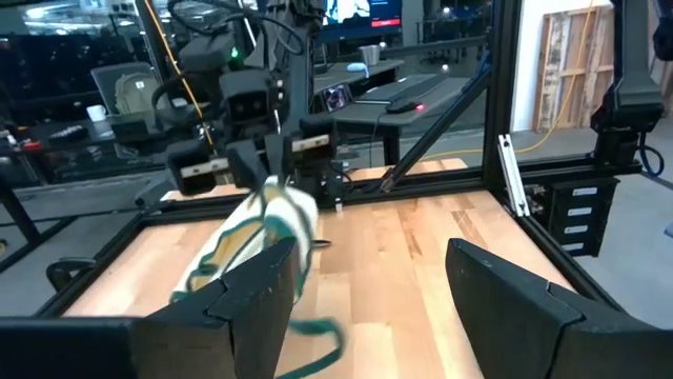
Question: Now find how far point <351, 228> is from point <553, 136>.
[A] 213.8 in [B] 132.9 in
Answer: B

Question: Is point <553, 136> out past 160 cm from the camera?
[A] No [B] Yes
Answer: B

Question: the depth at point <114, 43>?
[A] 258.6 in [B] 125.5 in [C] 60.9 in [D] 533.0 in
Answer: B

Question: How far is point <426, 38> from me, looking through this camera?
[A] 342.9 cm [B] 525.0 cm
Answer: A

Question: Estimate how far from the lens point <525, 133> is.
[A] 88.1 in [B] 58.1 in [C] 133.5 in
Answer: C

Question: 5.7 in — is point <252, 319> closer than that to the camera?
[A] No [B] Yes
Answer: B

